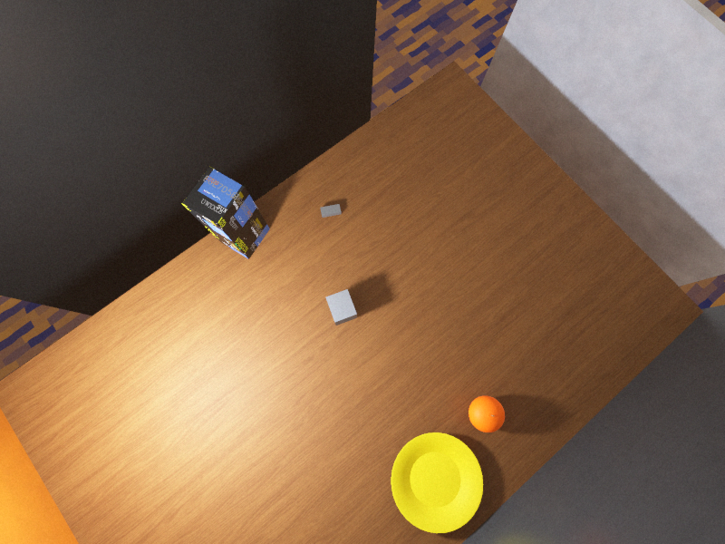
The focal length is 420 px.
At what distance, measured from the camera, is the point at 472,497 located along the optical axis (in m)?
0.741

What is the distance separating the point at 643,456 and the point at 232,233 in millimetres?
719

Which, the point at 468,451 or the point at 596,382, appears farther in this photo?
the point at 596,382

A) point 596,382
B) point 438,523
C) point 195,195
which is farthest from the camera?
point 596,382

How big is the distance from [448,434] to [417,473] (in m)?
0.090

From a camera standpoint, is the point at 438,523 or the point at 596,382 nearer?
the point at 438,523

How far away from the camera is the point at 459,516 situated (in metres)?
0.733

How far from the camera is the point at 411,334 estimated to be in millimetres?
824

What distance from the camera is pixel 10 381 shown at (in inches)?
31.15

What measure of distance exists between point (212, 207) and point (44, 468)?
1.895ft

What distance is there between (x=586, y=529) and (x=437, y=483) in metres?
0.267

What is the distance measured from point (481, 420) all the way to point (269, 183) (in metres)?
1.092

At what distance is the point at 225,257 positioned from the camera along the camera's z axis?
2.806ft

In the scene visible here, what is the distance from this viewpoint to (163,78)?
0.858 m

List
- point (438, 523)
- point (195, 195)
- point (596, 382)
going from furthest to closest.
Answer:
point (596, 382) → point (438, 523) → point (195, 195)

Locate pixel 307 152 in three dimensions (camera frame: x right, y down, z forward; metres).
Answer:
(-0.196, -0.427, 1.491)

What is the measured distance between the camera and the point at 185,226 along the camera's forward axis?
1349 millimetres

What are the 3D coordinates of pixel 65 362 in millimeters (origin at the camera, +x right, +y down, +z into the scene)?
(-571, 174, 801)

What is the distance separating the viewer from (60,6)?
2.093 ft

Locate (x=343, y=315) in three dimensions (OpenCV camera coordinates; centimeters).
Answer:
(-3.6, 8.0, 77.6)

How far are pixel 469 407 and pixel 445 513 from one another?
0.619 feet

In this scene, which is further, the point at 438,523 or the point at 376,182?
the point at 376,182

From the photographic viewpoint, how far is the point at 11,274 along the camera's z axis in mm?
1014
